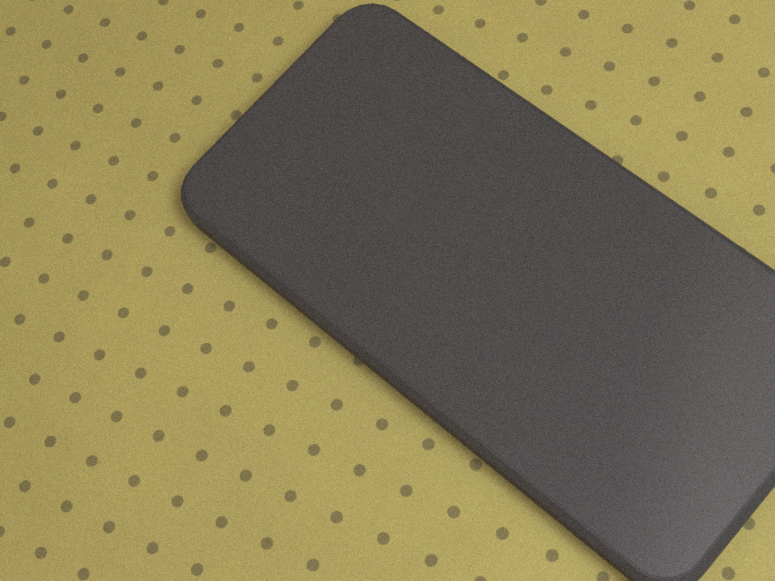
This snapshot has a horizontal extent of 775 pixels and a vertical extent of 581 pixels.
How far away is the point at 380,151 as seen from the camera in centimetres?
31.2

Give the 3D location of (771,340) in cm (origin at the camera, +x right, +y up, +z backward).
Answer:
(7.9, -1.0, -28.3)

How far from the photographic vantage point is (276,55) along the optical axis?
13.22 inches

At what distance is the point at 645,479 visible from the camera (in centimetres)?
27.6

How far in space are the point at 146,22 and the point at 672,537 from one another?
179 mm

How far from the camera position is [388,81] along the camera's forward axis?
319 millimetres

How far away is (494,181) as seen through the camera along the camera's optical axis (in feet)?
1.002

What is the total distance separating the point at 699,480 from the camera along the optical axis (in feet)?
0.899

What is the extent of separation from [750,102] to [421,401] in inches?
4.05

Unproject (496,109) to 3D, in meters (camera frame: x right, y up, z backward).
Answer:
(0.025, 0.041, -0.312)

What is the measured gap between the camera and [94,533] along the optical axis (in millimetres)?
296

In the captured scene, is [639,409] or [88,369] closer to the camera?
[639,409]

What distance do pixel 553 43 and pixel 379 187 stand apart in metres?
0.057

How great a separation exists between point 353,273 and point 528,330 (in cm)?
4.1

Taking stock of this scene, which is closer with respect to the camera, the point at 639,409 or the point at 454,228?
the point at 639,409

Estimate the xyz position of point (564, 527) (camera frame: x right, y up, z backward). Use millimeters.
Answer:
(36, -48, -281)

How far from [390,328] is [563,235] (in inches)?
1.68

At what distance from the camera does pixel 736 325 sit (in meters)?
0.285

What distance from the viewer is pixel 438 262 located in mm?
300

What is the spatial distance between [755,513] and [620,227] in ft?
0.217
